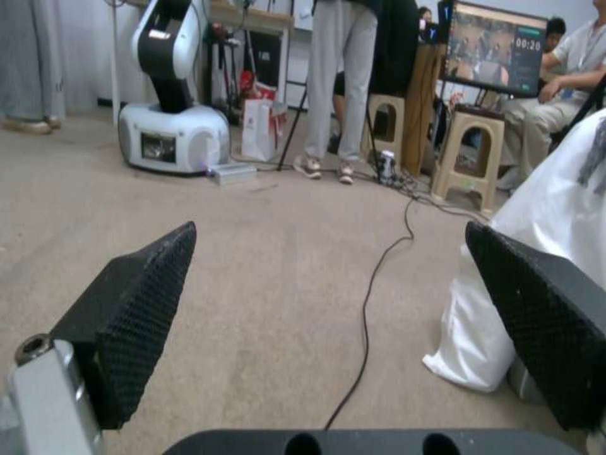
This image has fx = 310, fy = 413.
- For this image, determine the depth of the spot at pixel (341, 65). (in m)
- I'd estimate 2.01 metres.
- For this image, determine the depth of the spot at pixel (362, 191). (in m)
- I'd estimate 1.90 metres.
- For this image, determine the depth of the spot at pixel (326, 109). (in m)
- I'd estimate 1.83 metres.
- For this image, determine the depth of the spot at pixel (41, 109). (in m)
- I'd estimate 1.77 metres.
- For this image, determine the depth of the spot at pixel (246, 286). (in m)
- I'd estimate 0.93 metres.
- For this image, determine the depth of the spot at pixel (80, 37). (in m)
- I'd estimate 2.31 metres.
